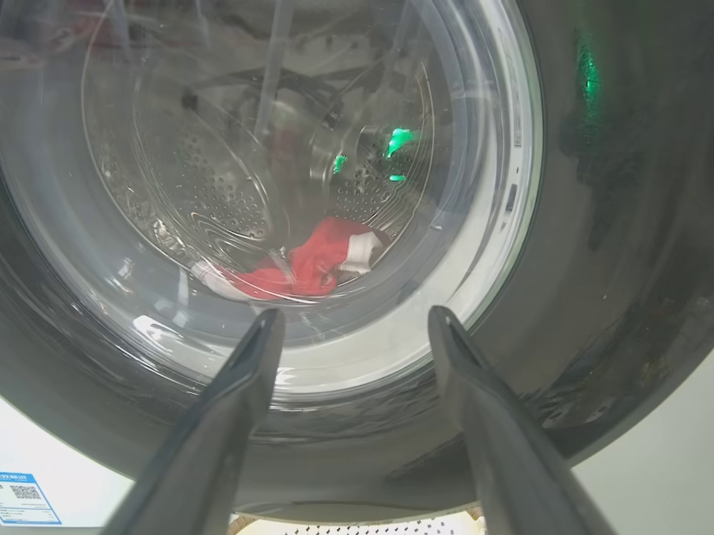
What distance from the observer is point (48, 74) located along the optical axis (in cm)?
22.7

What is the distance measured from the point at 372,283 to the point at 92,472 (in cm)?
36.1

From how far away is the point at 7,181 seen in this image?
0.237 meters

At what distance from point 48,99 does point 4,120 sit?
0.098 feet

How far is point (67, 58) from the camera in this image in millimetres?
231

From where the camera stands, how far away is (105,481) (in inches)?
14.78

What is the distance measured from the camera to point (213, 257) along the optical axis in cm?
35.5

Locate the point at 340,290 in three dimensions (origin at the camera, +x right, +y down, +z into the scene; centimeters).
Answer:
(-1.7, 2.4, 36.5)

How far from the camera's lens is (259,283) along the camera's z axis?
1.192 ft

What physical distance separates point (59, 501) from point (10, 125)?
409mm

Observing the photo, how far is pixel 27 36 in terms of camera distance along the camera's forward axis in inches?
8.16

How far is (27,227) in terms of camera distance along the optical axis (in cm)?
25.2

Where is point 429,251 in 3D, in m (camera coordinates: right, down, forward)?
(0.060, -0.013, 0.306)

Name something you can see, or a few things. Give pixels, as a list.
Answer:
- perforated steel drum (215, 193)
